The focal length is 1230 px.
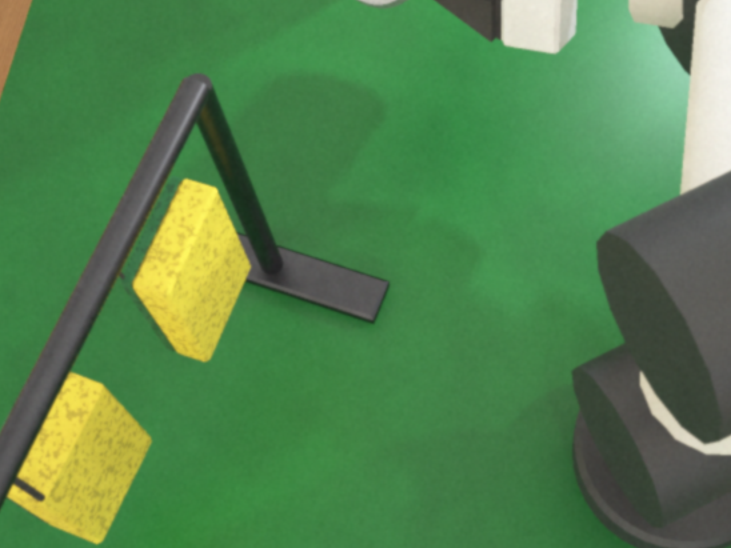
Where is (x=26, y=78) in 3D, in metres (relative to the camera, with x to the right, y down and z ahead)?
(-0.256, -0.148, 0.940)

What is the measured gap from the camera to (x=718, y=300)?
0.46 meters

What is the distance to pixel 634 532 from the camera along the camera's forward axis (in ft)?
2.40

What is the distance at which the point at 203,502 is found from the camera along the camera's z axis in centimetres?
79.9

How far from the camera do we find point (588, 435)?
0.75 m

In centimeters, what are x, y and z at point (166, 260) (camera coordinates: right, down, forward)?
(-10.0, -0.7, 62.6)

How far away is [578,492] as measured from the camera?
776 millimetres

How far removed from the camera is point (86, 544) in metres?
0.80

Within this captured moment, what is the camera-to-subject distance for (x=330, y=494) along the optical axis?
2.600 ft

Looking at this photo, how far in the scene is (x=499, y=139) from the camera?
880 millimetres
